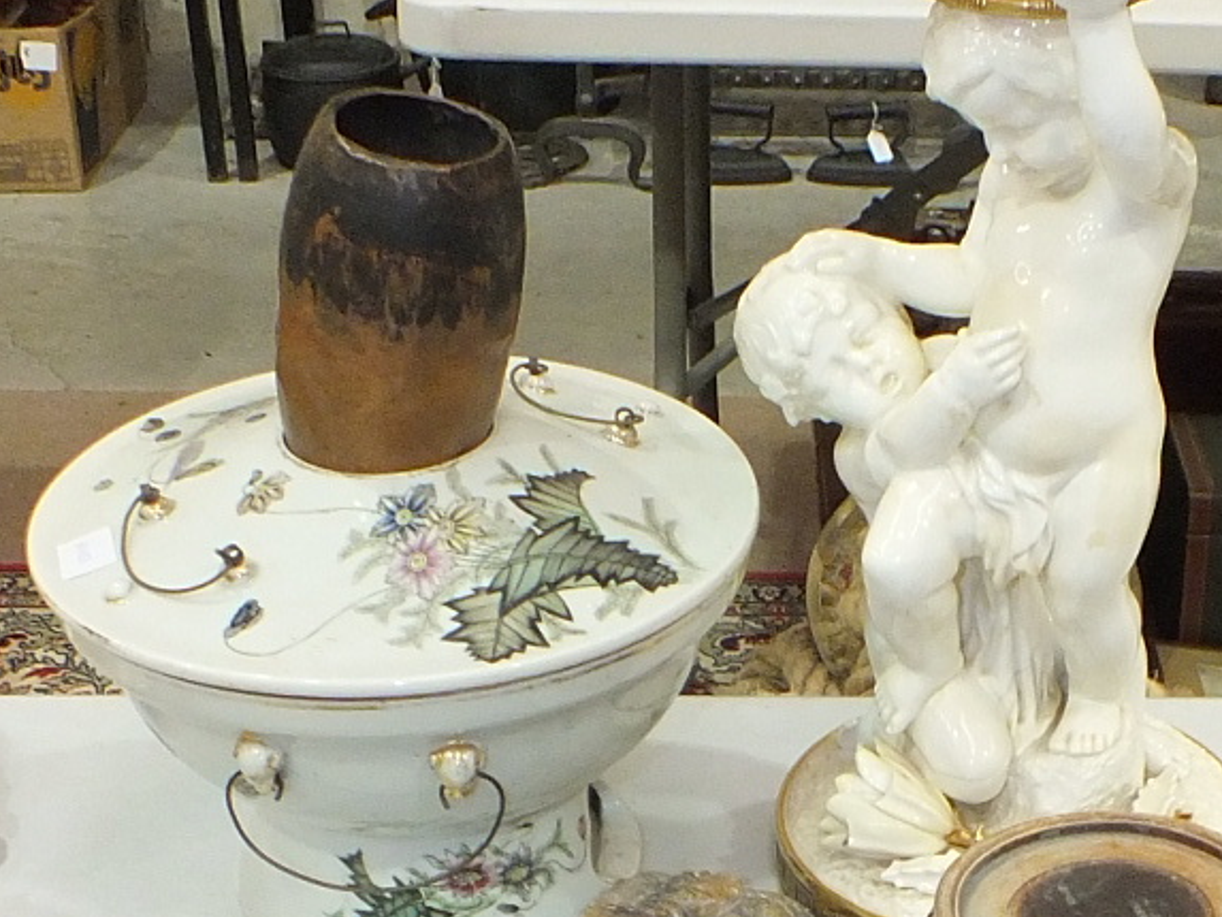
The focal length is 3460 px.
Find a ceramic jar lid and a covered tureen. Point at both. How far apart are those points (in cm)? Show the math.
Ceramic jar lid: at (397, 547), depth ≈ 121.6 cm
Covered tureen: at (404, 649), depth ≈ 118.1 cm
Gap across the image ≈ 3.7 cm
Depth gap = 121.6 − 118.1 = 3.5 cm
Straight-line distance = √(gap across the image² + depth gap²) = √(3.7² + 3.5²) = 5.1 cm
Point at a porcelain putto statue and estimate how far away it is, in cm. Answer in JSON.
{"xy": [1001, 423], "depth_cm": 124.2}
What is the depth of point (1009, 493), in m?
1.247
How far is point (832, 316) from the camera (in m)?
1.255
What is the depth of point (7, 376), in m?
3.170
